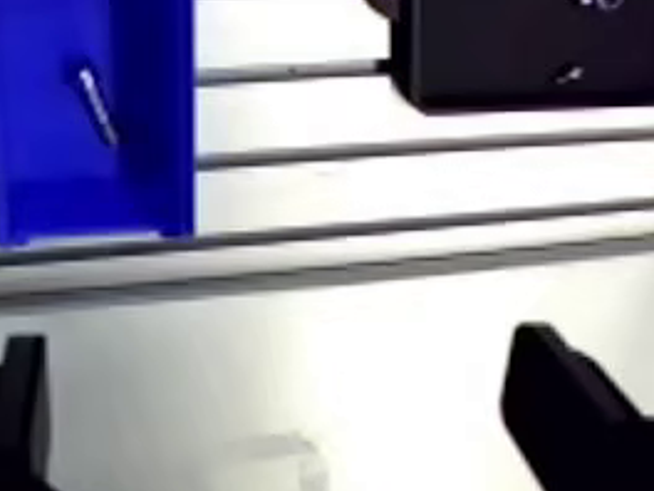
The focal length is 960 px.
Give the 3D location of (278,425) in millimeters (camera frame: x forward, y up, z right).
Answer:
(619, -118, -30)

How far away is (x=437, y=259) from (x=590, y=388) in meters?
0.455

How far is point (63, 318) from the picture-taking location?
54.9cm

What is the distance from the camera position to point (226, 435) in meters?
0.613

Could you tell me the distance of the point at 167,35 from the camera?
1.498ft

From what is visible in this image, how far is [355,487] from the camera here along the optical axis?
0.660m

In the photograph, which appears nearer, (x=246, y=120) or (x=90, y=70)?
(x=90, y=70)

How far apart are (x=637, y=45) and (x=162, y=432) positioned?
0.393 m

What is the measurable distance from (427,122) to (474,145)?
36 millimetres

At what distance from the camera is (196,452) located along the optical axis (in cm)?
61.3

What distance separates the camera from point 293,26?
1.706 feet

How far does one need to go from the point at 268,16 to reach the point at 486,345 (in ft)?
0.874

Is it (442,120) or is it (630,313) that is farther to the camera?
(630,313)

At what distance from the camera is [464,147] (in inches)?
22.79

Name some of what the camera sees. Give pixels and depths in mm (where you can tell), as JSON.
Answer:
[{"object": "blue parts bin", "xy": [28, 164]}, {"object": "black tray", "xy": [481, 13], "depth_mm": 540}, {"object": "slotted aluminium table", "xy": [261, 177], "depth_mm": 552}]

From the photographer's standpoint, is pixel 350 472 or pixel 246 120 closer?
pixel 246 120

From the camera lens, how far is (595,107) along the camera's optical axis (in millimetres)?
573

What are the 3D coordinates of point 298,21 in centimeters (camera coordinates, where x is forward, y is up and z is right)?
(52.0, 12.4, -1.4)
